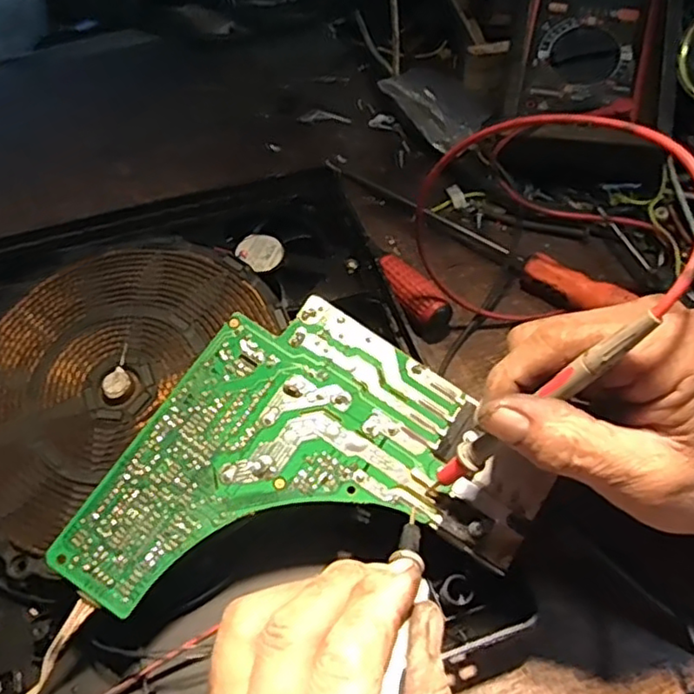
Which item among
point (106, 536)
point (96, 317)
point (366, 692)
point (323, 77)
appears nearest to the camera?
point (366, 692)

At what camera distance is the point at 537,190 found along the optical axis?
0.452m

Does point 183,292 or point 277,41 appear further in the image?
point 277,41

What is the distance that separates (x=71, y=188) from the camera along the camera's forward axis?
1.488 feet

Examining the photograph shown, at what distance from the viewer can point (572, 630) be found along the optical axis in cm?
29.4

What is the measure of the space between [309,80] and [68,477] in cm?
37.9

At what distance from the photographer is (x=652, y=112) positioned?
0.411 m

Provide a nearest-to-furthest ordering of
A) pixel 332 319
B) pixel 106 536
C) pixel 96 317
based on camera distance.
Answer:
pixel 106 536 < pixel 332 319 < pixel 96 317

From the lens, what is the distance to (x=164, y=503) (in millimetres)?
272

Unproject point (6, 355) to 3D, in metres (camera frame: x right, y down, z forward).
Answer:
(-0.181, 0.004, 0.338)

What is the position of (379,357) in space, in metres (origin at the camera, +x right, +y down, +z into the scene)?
(0.015, 0.005, 0.298)

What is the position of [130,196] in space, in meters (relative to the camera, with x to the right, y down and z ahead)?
(-0.152, -0.105, 0.445)

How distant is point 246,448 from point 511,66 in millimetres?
319

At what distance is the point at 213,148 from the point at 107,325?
0.195 m

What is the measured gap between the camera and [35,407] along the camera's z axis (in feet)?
1.065

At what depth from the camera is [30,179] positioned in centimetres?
47.1

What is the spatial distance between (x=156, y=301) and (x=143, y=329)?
1.7cm

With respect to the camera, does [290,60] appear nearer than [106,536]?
No

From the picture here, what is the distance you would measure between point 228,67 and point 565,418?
443mm

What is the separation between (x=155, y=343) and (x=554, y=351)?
8.10 inches

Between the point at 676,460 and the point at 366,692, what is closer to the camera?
the point at 366,692

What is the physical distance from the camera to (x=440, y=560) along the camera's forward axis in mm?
300

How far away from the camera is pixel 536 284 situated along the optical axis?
399 mm
